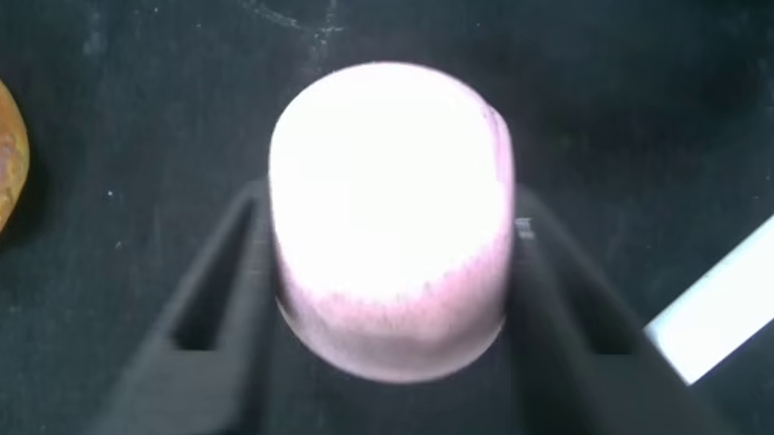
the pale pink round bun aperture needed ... 47 millimetres
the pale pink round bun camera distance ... 91 millimetres
